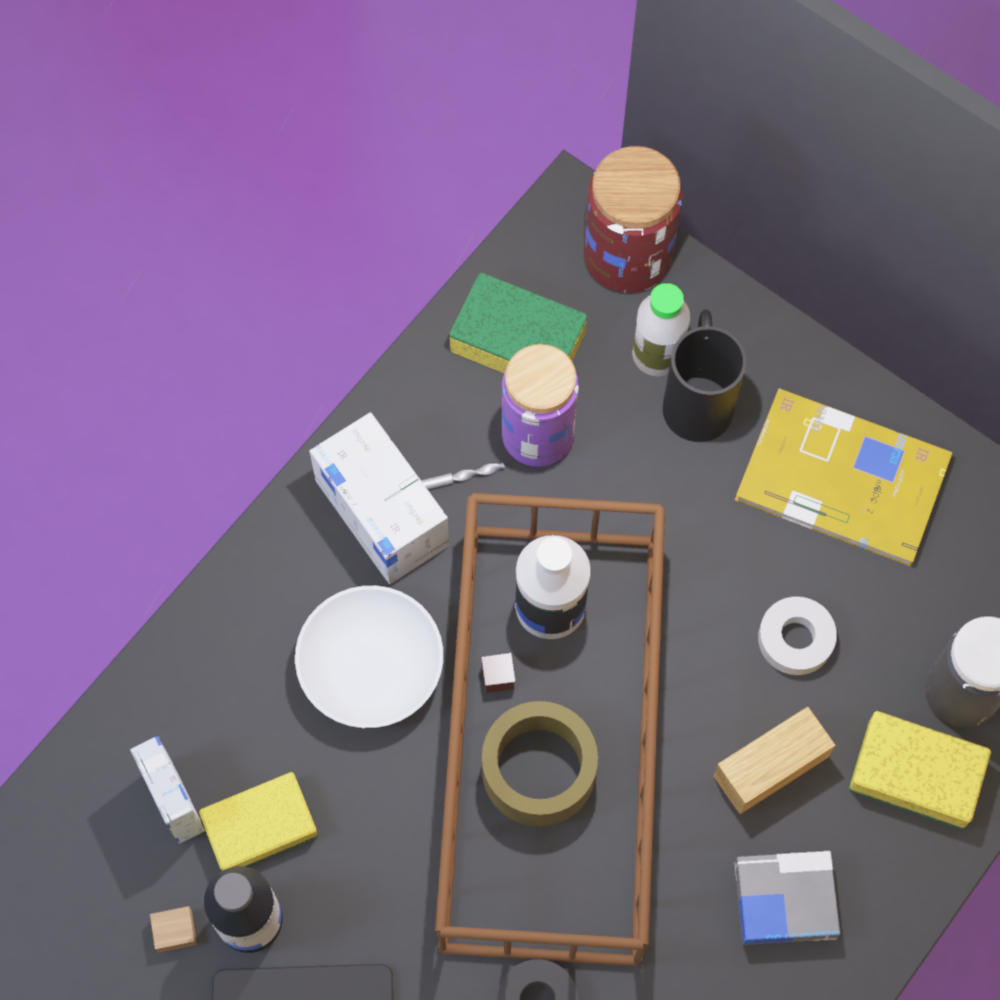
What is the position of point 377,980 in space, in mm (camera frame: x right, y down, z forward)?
(-107, 420, 1871)

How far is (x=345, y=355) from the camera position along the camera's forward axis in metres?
2.764

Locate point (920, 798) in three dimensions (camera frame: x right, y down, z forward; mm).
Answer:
(374, 266, 1905)

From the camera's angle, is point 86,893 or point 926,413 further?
point 926,413

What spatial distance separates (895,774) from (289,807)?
542 millimetres

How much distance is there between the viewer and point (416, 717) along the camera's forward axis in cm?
196.5

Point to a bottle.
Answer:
(243, 909)

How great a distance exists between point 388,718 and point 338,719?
0.151ft

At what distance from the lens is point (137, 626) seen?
2.631 metres

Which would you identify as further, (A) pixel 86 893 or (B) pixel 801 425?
(B) pixel 801 425

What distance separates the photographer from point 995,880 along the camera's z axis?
2521mm

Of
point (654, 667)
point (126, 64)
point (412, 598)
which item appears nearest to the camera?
point (654, 667)

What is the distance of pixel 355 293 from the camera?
9.174 ft

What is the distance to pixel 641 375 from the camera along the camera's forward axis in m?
2.090

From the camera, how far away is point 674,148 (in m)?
2.309

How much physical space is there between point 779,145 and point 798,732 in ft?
2.024

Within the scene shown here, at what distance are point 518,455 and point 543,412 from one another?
4.38 inches

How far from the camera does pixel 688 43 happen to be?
2123mm
